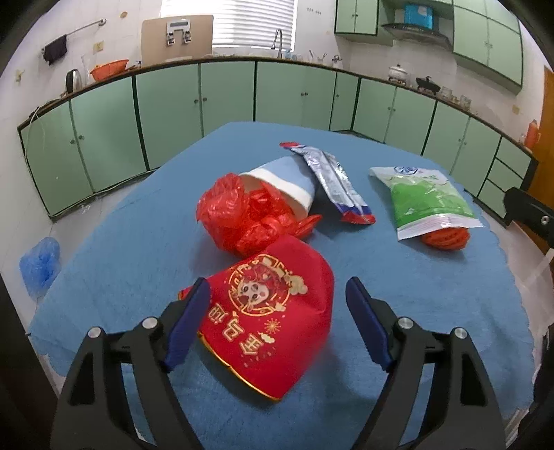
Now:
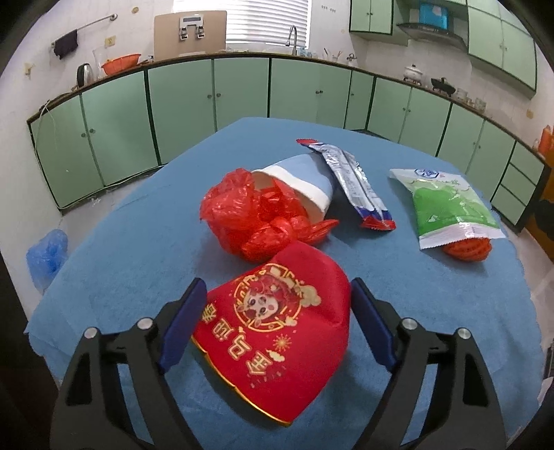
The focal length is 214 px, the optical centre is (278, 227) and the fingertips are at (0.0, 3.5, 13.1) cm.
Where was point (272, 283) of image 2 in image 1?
[264, 272]
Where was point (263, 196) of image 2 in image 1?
[252, 197]
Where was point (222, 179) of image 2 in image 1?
[215, 184]
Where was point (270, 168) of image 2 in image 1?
[256, 171]
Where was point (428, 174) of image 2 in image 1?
[407, 170]
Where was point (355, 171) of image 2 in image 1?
[335, 171]
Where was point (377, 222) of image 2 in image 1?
[356, 217]
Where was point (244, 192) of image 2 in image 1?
[236, 194]
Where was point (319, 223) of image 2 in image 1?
[303, 219]
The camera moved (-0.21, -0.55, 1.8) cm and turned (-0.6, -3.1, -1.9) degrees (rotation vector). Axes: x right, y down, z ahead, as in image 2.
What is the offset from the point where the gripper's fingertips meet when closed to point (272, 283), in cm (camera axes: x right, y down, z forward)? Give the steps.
Same point in image 1: (264, 272)
Lens distortion: too large to triangulate
Depth: about 10.8 cm
Right of the camera = (x - centre x) * depth / focal length = (272 - 278) * 10.8 / 214 = -0.3 cm
Down from the camera = (y - centre y) * depth / focal length = (283 - 227) * 10.8 / 214 = 2.8 cm
From the fingertips = (right, down, depth) - fingertips = (-0.3, 2.8, 10.8) - (0.0, 3.5, 13.1) = (-0.3, -0.7, -2.3) cm
Between the fingers? maybe
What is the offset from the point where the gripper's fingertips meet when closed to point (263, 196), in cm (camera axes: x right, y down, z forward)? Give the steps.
Same point in image 1: (252, 197)
Lens distortion: small
Corrected for the turn = (252, 197) rotated by (0.6, 3.1, 1.9) degrees = (265, 194)
Shift in x = 265 - 263 = 2 px, too small to triangulate
Depth: about 15.4 cm
Right of the camera = (x - centre x) * depth / focal length = (263 - 278) * 15.4 / 214 = -1.1 cm
Down from the camera = (y - centre y) * depth / focal length = (196 - 227) * 15.4 / 214 = -2.2 cm
From the fingertips = (right, down, depth) - fingertips = (-1.1, -2.2, 15.4) - (0.0, 3.5, 13.1) = (-1.1, -5.7, 2.3) cm
Between the fingers? no
